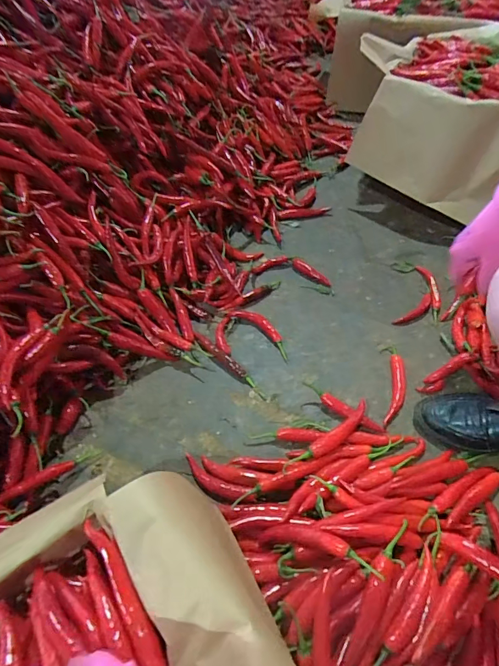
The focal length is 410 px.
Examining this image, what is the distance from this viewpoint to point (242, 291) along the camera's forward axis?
0.79 meters

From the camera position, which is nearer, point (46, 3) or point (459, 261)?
point (459, 261)

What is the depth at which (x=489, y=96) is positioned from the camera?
2.595ft

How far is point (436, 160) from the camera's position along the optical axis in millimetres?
825

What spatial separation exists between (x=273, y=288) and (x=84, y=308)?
1.129ft

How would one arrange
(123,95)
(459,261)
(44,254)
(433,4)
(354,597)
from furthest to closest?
(433,4) → (123,95) → (44,254) → (459,261) → (354,597)

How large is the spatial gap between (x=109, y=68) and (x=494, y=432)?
949mm

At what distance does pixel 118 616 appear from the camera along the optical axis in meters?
0.31

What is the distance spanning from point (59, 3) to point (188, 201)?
485mm

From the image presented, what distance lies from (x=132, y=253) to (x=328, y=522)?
0.53 meters

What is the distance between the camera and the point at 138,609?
311 millimetres

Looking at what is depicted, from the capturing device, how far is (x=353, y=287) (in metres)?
0.80

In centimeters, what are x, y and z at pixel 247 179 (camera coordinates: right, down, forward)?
(-0.4, -33.3, 89.4)

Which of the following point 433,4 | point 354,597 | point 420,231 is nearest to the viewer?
point 354,597

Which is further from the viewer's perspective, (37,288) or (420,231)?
(420,231)

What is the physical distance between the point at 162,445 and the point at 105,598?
0.30 meters

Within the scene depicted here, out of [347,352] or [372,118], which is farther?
[372,118]

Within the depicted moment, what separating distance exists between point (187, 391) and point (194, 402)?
2.4 centimetres

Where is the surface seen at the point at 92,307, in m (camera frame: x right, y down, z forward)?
(-0.250, -0.041, 0.656)

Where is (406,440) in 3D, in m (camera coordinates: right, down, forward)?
(0.231, 0.157, 0.607)

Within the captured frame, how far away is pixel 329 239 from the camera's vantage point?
2.924 ft

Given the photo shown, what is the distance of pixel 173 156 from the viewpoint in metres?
0.85

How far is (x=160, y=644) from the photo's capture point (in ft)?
0.98
